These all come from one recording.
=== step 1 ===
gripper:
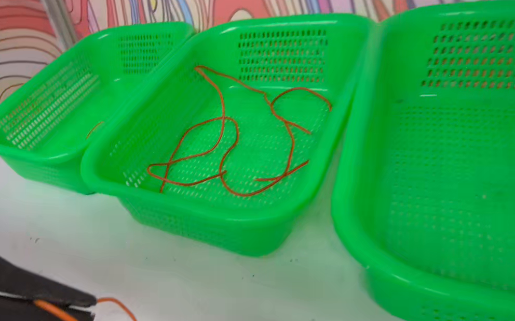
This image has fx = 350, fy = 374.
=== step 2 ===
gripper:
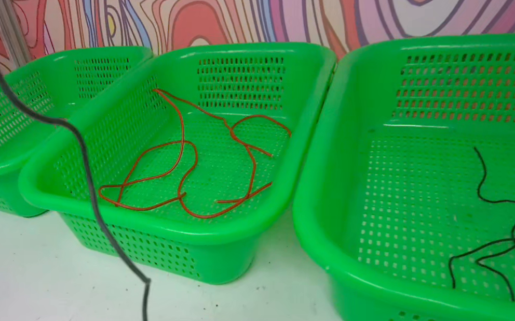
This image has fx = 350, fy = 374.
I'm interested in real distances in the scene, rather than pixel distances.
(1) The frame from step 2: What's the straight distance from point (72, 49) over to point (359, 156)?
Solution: Roughly 58.8cm.
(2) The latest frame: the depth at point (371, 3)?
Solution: Approximately 51.8cm.
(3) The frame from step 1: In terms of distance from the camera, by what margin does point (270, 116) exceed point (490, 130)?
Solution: 7.6cm more distance.
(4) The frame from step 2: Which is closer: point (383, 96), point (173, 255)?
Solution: Pretty sure it's point (173, 255).
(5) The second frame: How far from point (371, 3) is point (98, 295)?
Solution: It comes to 46.4cm.
